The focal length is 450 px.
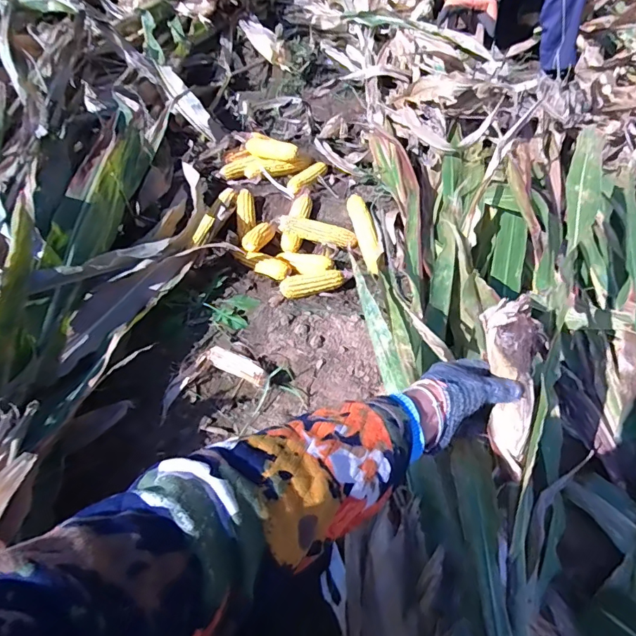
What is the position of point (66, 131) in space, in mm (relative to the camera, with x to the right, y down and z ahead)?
(-682, -507, 1229)

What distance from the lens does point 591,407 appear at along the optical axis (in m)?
0.82

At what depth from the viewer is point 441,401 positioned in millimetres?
430

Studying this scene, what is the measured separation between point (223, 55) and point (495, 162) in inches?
53.37

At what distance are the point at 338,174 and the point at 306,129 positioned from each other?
1.023ft

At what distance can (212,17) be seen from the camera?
1859 mm

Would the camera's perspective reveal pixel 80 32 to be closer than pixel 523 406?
No

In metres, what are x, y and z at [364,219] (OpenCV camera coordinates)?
(0.127, -0.270, 1.209)

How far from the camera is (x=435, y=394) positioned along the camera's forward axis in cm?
43.5

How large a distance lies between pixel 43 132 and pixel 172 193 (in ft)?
1.12

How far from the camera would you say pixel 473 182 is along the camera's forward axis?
1.19 meters

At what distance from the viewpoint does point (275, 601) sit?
2.251 feet

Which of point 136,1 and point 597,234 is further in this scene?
point 136,1

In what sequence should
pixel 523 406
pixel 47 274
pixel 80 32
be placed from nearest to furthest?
pixel 523 406 → pixel 47 274 → pixel 80 32

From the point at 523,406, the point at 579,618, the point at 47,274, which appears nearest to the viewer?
the point at 523,406

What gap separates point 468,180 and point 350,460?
1.06m

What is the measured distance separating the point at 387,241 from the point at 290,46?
44.68 inches

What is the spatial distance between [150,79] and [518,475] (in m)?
1.63

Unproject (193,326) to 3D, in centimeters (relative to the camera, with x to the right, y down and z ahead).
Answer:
(-27.9, 1.9, 102.3)

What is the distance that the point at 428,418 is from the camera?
42.6 cm

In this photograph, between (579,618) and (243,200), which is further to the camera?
(243,200)

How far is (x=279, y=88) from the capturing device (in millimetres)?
1794

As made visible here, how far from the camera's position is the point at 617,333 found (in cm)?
89.9
